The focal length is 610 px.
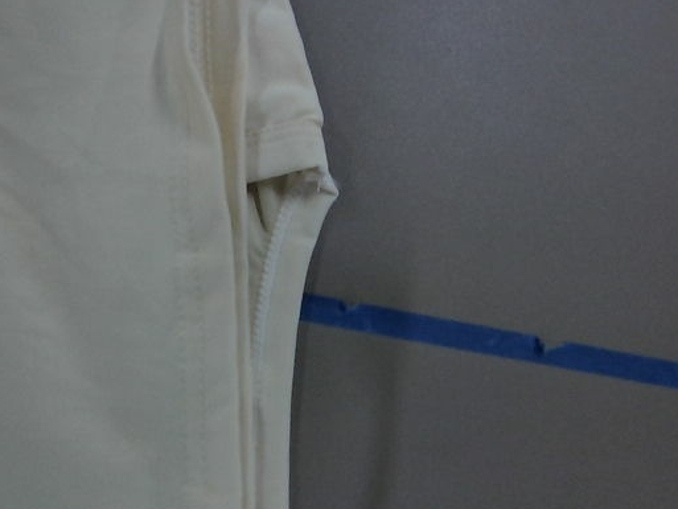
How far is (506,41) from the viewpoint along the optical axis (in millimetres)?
244

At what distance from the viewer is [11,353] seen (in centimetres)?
19.5

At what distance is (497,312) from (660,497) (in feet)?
0.302

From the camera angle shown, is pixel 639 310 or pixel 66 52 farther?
pixel 639 310

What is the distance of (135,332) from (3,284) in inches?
1.79

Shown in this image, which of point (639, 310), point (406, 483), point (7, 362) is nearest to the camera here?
point (7, 362)

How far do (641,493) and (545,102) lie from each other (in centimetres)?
15.3

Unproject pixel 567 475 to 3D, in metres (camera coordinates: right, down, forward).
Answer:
(0.084, 0.081, 0.232)

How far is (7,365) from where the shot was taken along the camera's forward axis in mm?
195

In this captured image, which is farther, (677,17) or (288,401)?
(677,17)

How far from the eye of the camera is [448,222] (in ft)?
0.765

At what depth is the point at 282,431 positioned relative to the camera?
0.697ft

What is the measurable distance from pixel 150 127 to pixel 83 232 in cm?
4.3

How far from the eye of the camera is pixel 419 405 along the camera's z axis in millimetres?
225

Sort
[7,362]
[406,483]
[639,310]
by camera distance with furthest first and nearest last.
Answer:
[639,310] → [406,483] → [7,362]

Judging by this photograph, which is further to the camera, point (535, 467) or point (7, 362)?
point (535, 467)

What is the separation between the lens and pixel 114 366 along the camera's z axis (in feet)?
0.661

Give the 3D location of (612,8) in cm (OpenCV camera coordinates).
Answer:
(11.3, -10.2, 25.4)

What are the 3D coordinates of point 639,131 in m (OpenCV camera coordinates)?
(0.121, -0.050, 0.250)

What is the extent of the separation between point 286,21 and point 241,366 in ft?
0.416

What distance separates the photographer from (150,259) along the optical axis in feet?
0.678

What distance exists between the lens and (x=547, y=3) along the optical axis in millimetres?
249

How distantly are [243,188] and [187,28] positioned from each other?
6.4 cm
